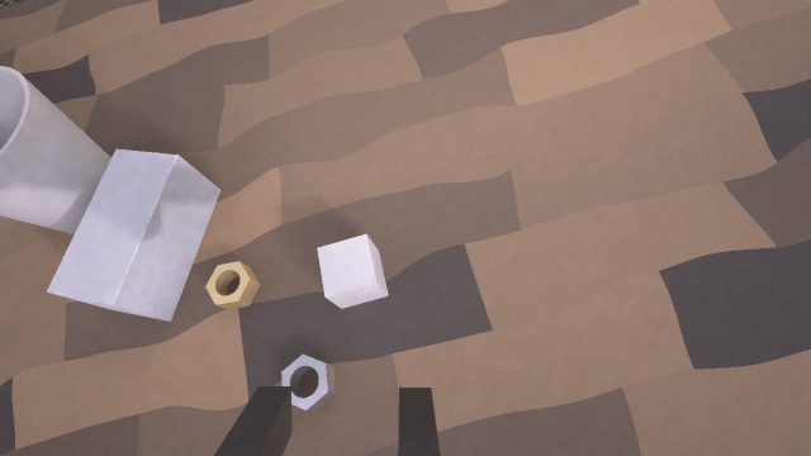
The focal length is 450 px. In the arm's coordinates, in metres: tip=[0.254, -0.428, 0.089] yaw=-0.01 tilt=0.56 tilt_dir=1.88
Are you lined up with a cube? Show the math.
Cube: at (351, 271)
Where the gripper would land: (405, 411)
Offset right in the picture ≈ -0.025 m
Offset up in the picture ≈ 0.071 m
Picture right, in the arm's axes = (cos(yaw), sin(yaw)) = (cos(-0.01), sin(-0.01)) = (1.000, -0.010)
Picture up, in the arm's axes = (-sin(yaw), cos(yaw)) = (0.010, 1.000)
Move = offset right · picture right + offset up · picture up = -0.025 · (1.000, -0.010) + 0.071 · (0.010, 1.000) = (-0.024, 0.071) m
Target = tip + move = (0.254, -0.428) + (-0.024, 0.071) = (0.230, -0.357) m
Distance to move = √((-0.024)² + 0.071²) = 0.075 m
Lined up (within 0.02 m)? 0.075 ≥ 0.02, so no
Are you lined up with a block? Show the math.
Block: at (138, 236)
Where the gripper would land: (405, 411)
Offset right in the picture ≈ -0.147 m
Offset up in the picture ≈ 0.093 m
Picture right, in the arm's axes = (cos(yaw), sin(yaw)) = (cos(-0.01), sin(-0.01)) = (1.000, -0.010)
Picture up, in the arm's axes = (-sin(yaw), cos(yaw)) = (0.010, 1.000)
Move = offset right · picture right + offset up · picture up = -0.147 · (1.000, -0.010) + 0.093 · (0.010, 1.000) = (-0.146, 0.094) m
Target = tip + move = (0.254, -0.428) + (-0.146, 0.094) = (0.108, -0.334) m
Distance to move = √((-0.146)² + 0.094²) = 0.174 m
Lined up (within 0.02 m)? 0.174 ≥ 0.02, so no
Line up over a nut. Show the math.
Nut: at (295, 376)
Where the gripper would land: (405, 411)
Offset right in the picture ≈ -0.061 m
Offset up in the picture ≈ 0.017 m
Picture right, in the arm's axes = (cos(yaw), sin(yaw)) = (cos(-0.01), sin(-0.01)) = (1.000, -0.010)
Picture up, in the arm's axes = (-sin(yaw), cos(yaw)) = (0.010, 1.000)
Move = offset right · picture right + offset up · picture up = -0.061 · (1.000, -0.010) + 0.017 · (0.010, 1.000) = (-0.061, 0.018) m
Target = tip + move = (0.254, -0.428) + (-0.061, 0.018) = (0.193, -0.410) m
Distance to move = √((-0.061)² + 0.018²) = 0.064 m
Lined up already (within 0.02 m)? 0.064 ≥ 0.02, so no
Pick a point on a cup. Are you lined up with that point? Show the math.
Cup: at (43, 158)
Where the gripper would land: (405, 411)
Offset right in the picture ≈ -0.203 m
Offset up in the picture ≈ 0.136 m
Picture right, in the arm's axes = (cos(yaw), sin(yaw)) = (cos(-0.01), sin(-0.01)) = (1.000, -0.010)
Picture up, in the arm's axes = (-sin(yaw), cos(yaw)) = (0.010, 1.000)
Move = offset right · picture right + offset up · picture up = -0.203 · (1.000, -0.010) + 0.136 · (0.010, 1.000) = (-0.202, 0.138) m
Target = tip + move = (0.254, -0.428) + (-0.202, 0.138) = (0.052, -0.290) m
Distance to move = √((-0.202)² + 0.138²) = 0.245 m
Lined up (within 0.02 m)? 0.245 ≥ 0.02, so no
